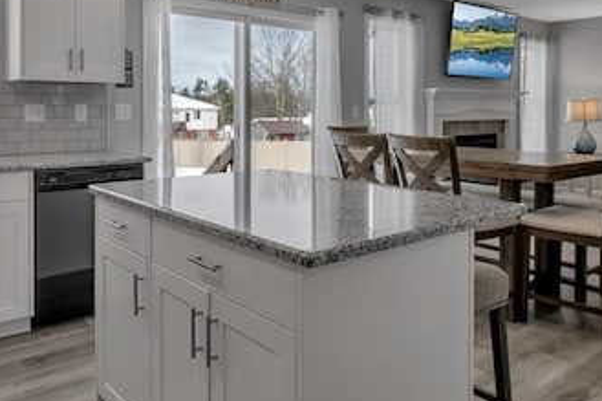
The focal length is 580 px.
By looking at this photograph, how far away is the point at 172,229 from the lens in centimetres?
169

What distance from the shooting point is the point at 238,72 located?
458 cm

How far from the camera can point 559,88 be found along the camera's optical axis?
8.05m

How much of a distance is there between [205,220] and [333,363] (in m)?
0.48

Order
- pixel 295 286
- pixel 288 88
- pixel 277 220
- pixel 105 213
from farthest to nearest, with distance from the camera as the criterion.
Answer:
pixel 288 88 → pixel 105 213 → pixel 277 220 → pixel 295 286

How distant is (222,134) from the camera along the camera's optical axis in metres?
4.54

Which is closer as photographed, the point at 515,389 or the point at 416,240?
the point at 416,240

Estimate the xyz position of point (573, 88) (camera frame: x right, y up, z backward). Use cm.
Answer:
(371, 155, -792)

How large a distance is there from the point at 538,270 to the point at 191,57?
2795 millimetres

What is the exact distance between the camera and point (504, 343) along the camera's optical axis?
2.07 metres

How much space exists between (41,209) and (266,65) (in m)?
2.33

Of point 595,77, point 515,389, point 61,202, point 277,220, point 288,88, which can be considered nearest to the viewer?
point 277,220

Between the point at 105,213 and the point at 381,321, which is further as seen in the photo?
the point at 105,213

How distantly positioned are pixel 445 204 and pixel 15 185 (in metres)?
2.28

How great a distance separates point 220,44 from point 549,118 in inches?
216

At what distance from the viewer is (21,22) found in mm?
3115

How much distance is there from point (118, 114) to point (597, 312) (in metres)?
3.08

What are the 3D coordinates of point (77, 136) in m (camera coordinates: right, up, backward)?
(-1.48, 0.43, -3.71)

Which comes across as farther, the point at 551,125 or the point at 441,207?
the point at 551,125

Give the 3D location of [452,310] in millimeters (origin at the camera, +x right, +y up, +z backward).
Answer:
(394, -279, -1577)

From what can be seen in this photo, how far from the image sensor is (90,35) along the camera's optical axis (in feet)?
11.1

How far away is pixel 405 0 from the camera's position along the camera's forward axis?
19.0 ft

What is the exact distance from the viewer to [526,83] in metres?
7.70
